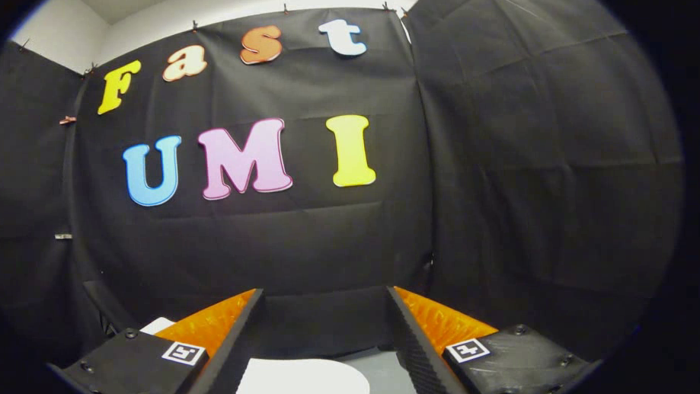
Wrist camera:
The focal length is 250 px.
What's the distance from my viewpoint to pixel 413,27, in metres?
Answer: 0.952 metres
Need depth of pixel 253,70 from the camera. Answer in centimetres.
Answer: 89.4 centimetres
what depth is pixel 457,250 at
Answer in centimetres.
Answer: 87.2 centimetres
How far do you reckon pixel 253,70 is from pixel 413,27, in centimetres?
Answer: 83.3 centimetres
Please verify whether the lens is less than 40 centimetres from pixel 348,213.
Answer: Nope
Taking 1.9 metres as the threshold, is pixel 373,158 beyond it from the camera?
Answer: Nope
